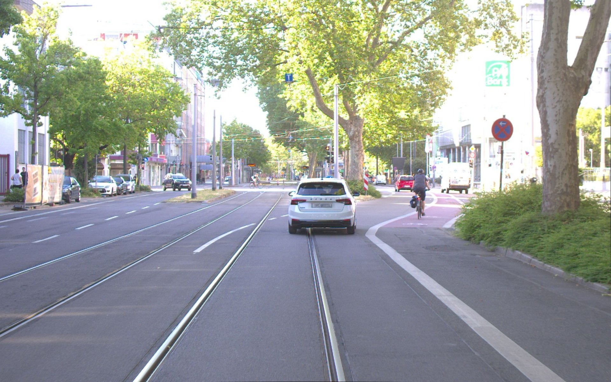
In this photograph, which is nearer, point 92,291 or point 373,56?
point 92,291

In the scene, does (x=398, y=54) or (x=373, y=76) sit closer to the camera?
(x=373, y=76)

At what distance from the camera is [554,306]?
12.8 meters

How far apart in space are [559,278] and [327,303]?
5135 millimetres

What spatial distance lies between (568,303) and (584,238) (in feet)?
16.0

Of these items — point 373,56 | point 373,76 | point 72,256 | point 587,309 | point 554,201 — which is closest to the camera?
point 587,309

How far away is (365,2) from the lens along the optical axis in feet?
222

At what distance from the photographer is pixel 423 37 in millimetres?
78040

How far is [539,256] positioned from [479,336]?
9.34 metres

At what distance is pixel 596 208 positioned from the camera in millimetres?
20665

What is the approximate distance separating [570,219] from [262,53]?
49685 millimetres

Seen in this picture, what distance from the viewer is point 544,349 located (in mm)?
9637

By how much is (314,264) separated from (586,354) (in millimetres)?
9094

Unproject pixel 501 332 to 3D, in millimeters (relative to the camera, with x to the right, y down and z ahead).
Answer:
(1918, 1398, 10559)

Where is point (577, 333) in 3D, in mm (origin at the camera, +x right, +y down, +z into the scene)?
(2658, 1405, 10564)

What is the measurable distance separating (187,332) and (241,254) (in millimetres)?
9980

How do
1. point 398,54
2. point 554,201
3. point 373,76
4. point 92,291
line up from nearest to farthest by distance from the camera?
point 92,291, point 554,201, point 373,76, point 398,54

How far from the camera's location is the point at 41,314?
1168 centimetres

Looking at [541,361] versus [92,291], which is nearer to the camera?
[541,361]

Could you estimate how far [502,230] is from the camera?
2217 cm

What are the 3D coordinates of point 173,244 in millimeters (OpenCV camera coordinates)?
(-2732, 1206, 22882)

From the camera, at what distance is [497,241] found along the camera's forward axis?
2303 cm

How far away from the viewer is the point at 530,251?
792 inches
